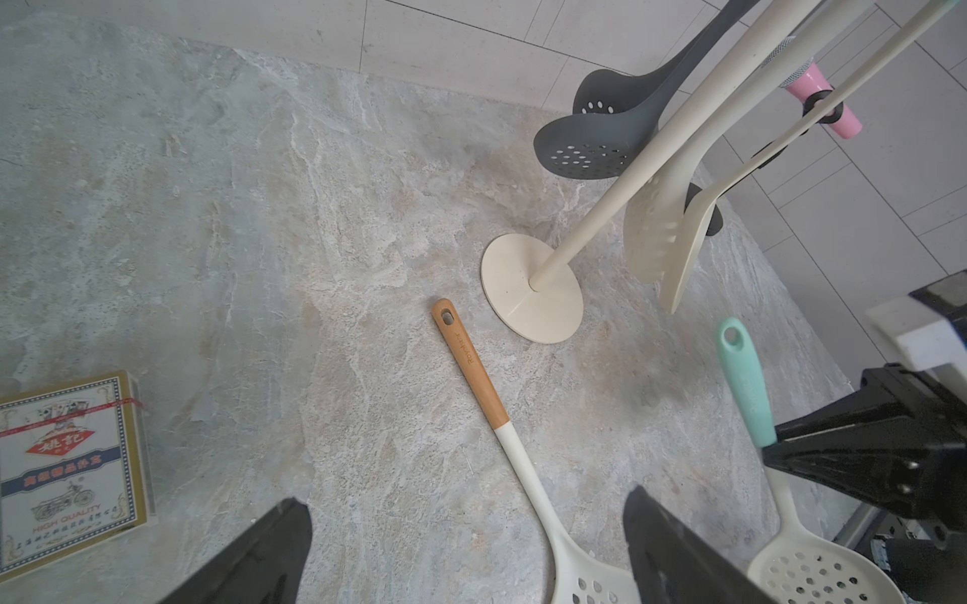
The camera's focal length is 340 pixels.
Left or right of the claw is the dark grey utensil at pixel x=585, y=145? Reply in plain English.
To reach the dark grey utensil at pixel x=585, y=145, the hand has to go right.
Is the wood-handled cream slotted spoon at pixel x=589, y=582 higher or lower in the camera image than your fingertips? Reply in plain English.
In the camera image, the wood-handled cream slotted spoon at pixel x=589, y=582 appears lower than the fingertips.
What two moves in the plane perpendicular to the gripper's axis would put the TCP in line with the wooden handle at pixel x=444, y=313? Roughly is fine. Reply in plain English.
In the end effector's frame, pointing the fingers straight at the wooden handle at pixel x=444, y=313 calls for a shift of 24 millimeters left and 55 millimeters down.
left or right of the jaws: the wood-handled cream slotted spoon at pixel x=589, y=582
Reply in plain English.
To reach the wood-handled cream slotted spoon at pixel x=589, y=582, the hand has to go right.
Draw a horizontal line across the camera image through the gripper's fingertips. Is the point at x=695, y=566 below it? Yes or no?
Yes.
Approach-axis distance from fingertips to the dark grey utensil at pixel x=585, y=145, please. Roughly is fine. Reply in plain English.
In the gripper's forward direction, the gap from the tips to the dark grey utensil at pixel x=585, y=145 measures 240 millimeters.
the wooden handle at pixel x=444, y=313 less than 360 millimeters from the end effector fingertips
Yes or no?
Yes
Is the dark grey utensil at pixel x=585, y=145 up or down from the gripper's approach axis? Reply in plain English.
In the tool frame, the vertical direction toward the dark grey utensil at pixel x=585, y=145 is up.
